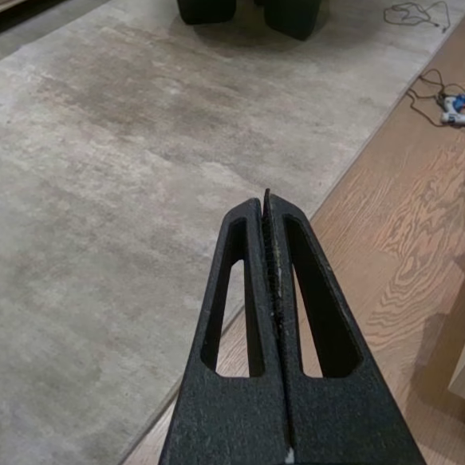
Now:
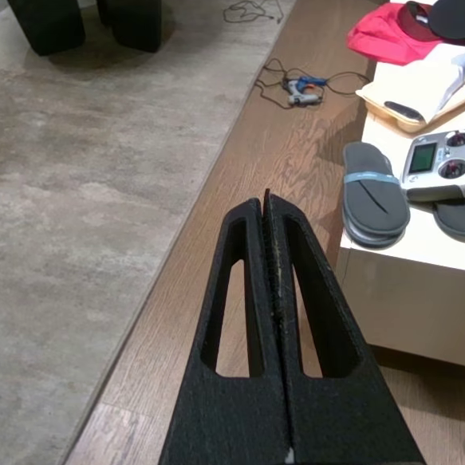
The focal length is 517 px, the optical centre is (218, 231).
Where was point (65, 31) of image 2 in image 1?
[216, 4]
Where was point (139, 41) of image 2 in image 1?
[289, 27]
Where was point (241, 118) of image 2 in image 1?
[385, 126]
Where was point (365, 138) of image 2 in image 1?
out of view
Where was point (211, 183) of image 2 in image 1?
[340, 190]
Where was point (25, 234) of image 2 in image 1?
[138, 201]
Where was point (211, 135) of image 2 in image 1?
[349, 139]
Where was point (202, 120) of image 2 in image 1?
[342, 121]
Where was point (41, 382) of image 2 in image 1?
[125, 358]
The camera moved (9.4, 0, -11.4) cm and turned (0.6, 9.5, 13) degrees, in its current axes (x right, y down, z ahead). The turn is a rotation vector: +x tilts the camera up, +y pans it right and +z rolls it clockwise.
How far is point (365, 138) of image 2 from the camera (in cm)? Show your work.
Same point in image 1: out of view, so can't triangulate
Depth by eye ≈ 113.8 cm
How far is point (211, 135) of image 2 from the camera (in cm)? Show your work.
Same point in image 1: (349, 139)
Lens distortion: small
With the camera's turn undone = (349, 139) rotated by (-0.6, -9.5, -13) degrees = (239, 130)
Disparity in x = 239 − 211 = 28 px
Pixels from centre = 239 − 218 = 21 px
Depth = (focal length × move right − pixels from centre × move ahead) / disparity = (517 × 9.4 − 21 × (-11.4)) / 28 = (4859.8 − (-239.4)) / 28 = 5099.2 / 28 = 182.1 cm
